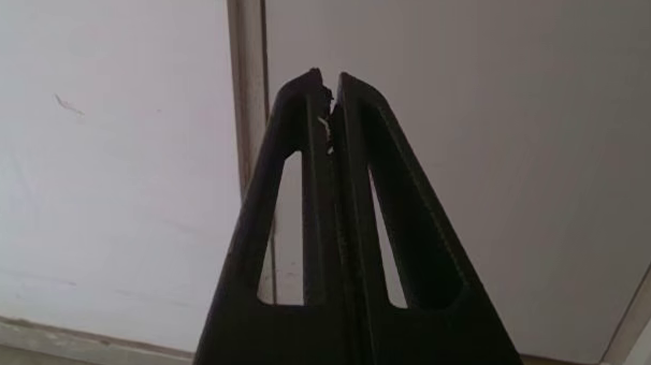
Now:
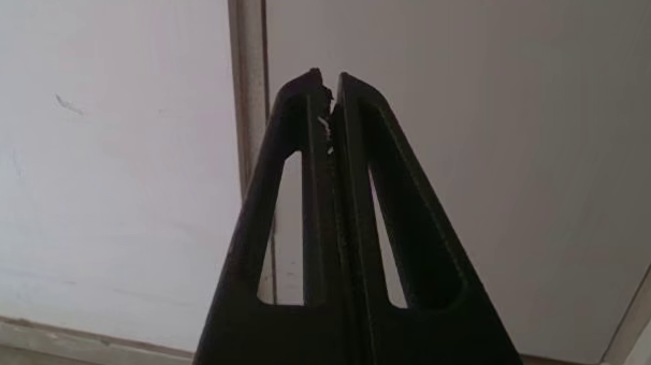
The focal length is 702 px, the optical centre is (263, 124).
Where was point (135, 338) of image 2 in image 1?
[135, 338]
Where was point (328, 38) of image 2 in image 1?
[326, 36]
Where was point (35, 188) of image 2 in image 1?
[35, 188]
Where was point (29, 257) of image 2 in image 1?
[29, 257]
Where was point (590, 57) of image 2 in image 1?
[589, 57]
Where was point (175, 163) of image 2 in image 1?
[174, 163]
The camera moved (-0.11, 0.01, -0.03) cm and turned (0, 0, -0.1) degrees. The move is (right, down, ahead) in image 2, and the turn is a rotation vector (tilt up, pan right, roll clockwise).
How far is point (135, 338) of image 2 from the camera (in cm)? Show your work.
Same point in image 1: (135, 338)
Lens distortion: small
With the camera's turn undone = (135, 338) rotated by (0, 0, 0.1) degrees = (135, 338)
Disparity in x = 135 - 135 = 0 px, too small to triangulate
Depth by eye ≈ 120.2 cm
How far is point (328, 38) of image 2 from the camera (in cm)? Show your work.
Same point in image 1: (326, 36)
Lens distortion: small
With the camera's turn undone = (326, 36) rotated by (0, 0, 0.1) degrees = (326, 36)
Disparity in x = 326 - 328 = -2 px, too small to triangulate
Depth by eye ≈ 77.1 cm
